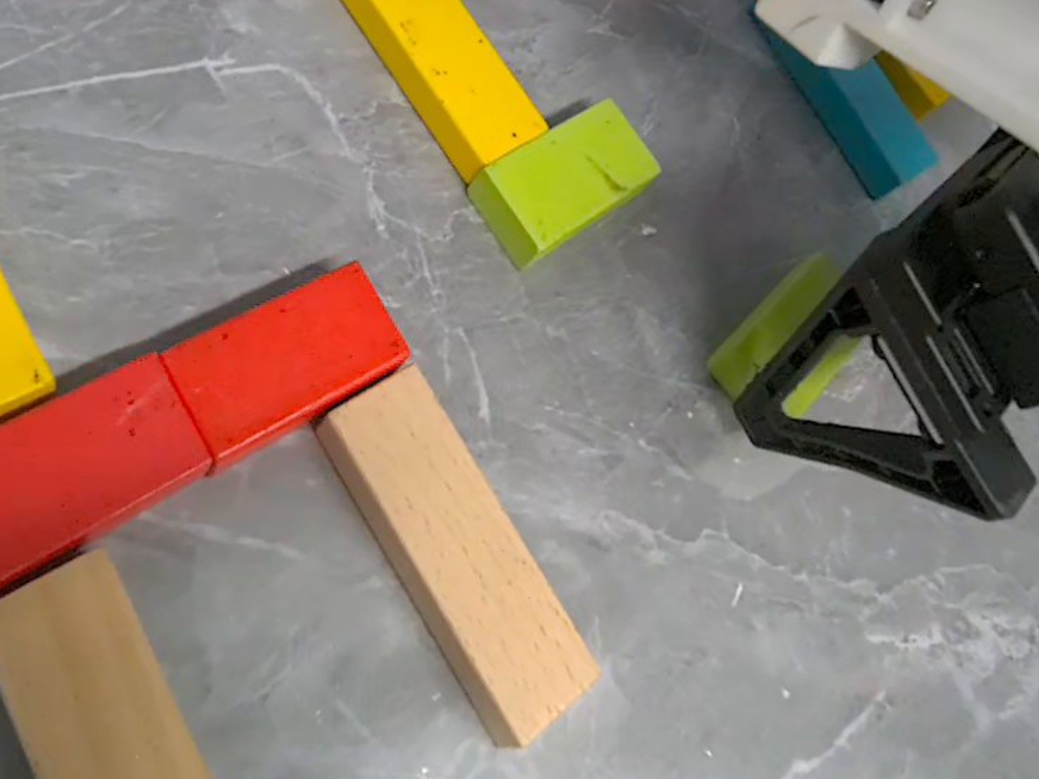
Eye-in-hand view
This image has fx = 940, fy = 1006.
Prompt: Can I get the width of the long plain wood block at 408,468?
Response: Roughly 31 mm

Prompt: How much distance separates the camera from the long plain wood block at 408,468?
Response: Roughly 243 mm

